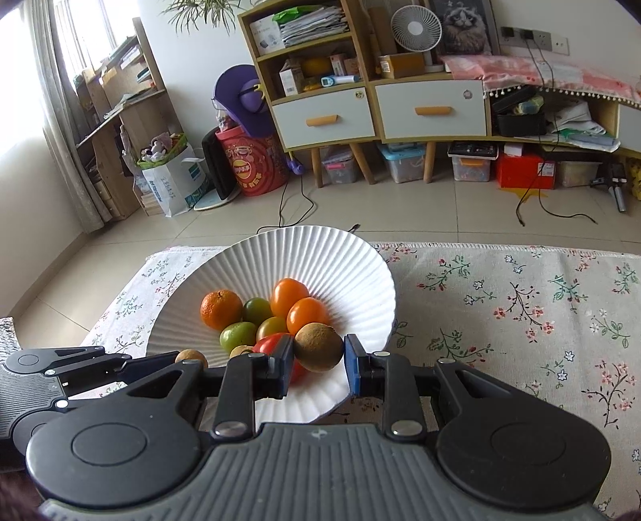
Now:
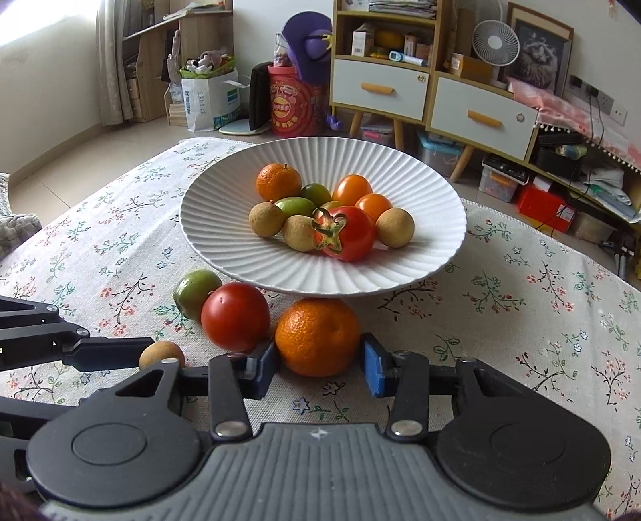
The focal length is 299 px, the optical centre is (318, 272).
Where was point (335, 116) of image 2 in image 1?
[294, 160]
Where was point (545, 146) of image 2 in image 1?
[501, 112]
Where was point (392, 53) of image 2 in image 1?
[323, 80]
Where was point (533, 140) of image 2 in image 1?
[487, 111]
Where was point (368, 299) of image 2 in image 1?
hidden
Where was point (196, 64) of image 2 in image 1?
[150, 153]
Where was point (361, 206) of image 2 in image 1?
[292, 319]
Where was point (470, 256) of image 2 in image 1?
[424, 314]
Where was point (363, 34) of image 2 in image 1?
[289, 72]
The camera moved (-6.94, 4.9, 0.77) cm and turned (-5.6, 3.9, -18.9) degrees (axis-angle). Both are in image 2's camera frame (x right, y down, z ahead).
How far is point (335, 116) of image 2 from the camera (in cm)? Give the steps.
In image 1: (294, 160)
Lens distortion: too large to triangulate
Depth by eye ≈ 111.6 cm
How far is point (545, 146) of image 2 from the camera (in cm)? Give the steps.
In image 1: (501, 112)
Lens distortion: too large to triangulate
Depth by eye ≈ 70.6 cm
